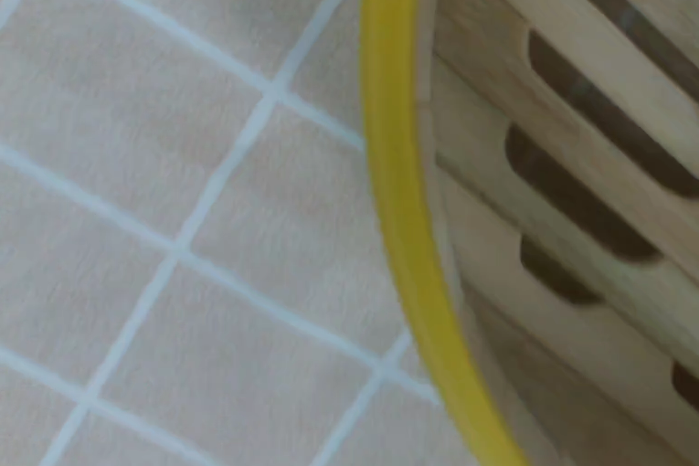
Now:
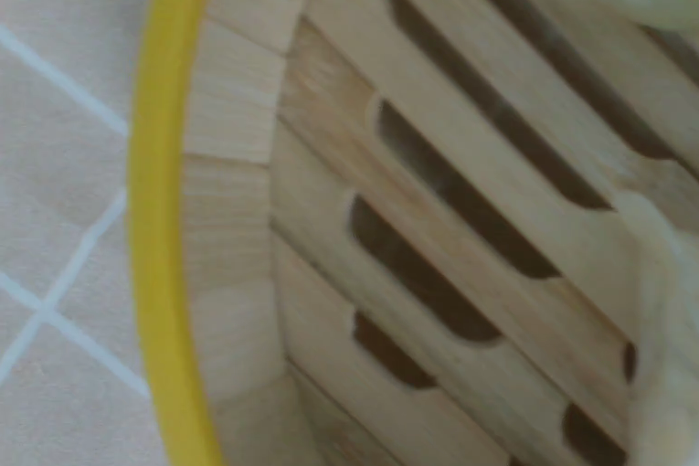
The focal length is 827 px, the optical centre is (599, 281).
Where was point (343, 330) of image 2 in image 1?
[512, 256]
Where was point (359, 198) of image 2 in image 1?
[514, 129]
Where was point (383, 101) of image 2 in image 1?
[534, 34]
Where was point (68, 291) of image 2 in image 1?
[203, 230]
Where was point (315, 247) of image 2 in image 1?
[481, 179]
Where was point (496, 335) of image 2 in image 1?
[657, 255]
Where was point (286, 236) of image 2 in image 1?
[453, 169]
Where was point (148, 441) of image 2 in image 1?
[295, 371]
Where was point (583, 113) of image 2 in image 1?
out of view
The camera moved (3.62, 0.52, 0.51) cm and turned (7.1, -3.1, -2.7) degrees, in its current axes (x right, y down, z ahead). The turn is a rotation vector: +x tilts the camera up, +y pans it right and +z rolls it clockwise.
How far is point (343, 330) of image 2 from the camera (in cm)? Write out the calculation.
Match in image 1: (512, 256)
Lens distortion: small
Without the rotation = (512, 256) rotated by (-7.1, 3.1, 2.7) degrees = (556, 356)
Disparity in x = 556 − 343 = 213 px
Pixels from centre = 556 − 599 = -43 px
Depth = (focal length × move right − pixels from centre × move ahead) / disparity = (827 × 3.62 − (-43) × 0.51) / 213 = (2993.74 − (-21.93)) / 213 = 3015.67 / 213 = 14.2 cm
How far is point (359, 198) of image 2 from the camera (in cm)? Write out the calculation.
Match in image 1: (514, 129)
Lens distortion: small
Without the rotation = (514, 129) rotated by (-7.1, 3.1, 2.7) degrees = (565, 231)
Disparity in x = 565 − 359 = 206 px
Pixels from centre = 565 − 599 = -34 px
Depth = (focal length × move right − pixels from centre × move ahead) / disparity = (827 × 3.62 − (-34) × 0.51) / 206 = (2993.74 − (-17.34)) / 206 = 3011.08 / 206 = 14.6 cm
